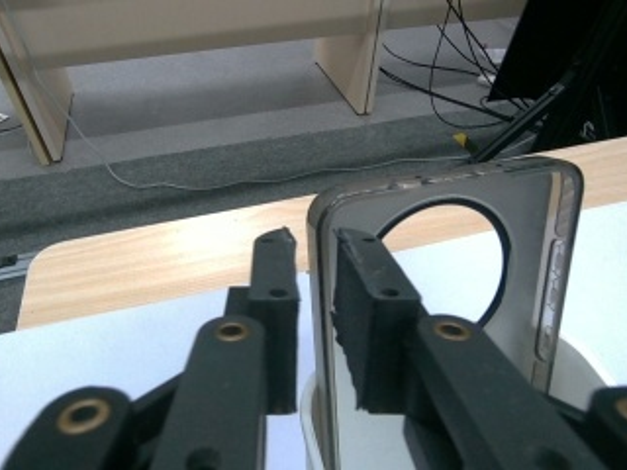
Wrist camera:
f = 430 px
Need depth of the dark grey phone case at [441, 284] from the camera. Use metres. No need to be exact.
0.3m

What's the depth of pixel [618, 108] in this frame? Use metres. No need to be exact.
1.3m

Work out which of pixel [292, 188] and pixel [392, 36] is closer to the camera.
pixel [292, 188]

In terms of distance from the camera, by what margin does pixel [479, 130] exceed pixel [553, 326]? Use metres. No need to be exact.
1.6m

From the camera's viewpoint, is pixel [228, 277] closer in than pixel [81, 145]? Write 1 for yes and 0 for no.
1

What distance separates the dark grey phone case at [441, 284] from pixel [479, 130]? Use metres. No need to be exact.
1.6m

